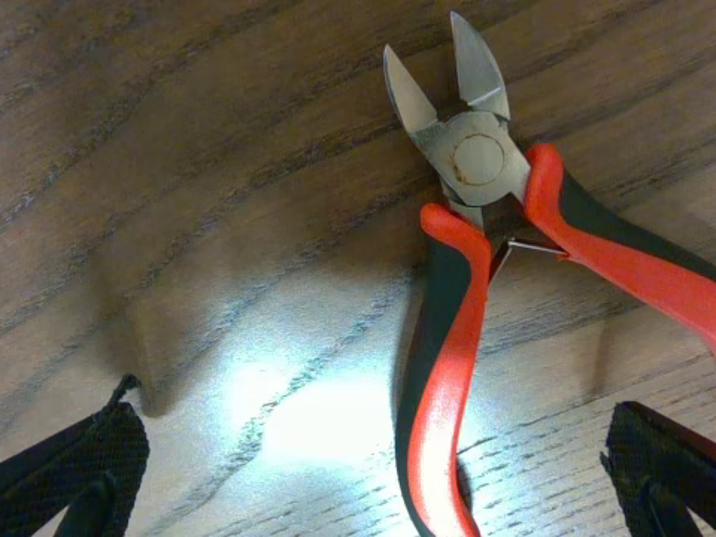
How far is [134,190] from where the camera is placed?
0.290 feet

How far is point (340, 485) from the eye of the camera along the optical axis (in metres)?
0.11

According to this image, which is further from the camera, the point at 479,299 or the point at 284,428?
the point at 284,428

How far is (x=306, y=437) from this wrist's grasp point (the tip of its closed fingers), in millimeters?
18

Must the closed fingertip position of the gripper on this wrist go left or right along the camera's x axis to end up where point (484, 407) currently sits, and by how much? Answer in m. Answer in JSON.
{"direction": "right", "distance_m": 0.025}

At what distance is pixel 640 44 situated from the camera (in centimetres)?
7.9

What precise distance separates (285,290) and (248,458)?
4.2cm

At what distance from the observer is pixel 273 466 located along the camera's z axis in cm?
10.9

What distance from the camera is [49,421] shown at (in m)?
0.11

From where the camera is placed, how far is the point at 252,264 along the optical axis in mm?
93

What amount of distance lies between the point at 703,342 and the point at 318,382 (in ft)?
0.26

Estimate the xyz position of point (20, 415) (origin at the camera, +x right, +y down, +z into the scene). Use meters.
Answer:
(-0.073, 0.032, 0.105)

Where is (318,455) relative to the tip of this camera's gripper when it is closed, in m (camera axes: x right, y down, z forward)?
(-0.011, 0.007, 0.013)

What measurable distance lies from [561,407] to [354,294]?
52mm

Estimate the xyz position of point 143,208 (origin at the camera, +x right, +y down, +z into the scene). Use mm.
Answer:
(-39, -11, 89)

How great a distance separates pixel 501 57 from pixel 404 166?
2.4 centimetres

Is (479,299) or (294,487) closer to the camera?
(479,299)

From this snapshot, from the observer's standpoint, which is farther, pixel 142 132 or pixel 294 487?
pixel 294 487

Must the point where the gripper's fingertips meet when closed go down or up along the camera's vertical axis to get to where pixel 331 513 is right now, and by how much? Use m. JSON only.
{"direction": "down", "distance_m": 0.023}

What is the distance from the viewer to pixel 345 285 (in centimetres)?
9.4

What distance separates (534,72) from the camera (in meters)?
0.08

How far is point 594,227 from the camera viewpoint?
3.05 inches

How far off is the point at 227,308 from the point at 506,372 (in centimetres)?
5.9

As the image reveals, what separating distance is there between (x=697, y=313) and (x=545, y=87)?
0.05 m

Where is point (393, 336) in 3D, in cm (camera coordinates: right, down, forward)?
(0.7, 1.4, 9.8)
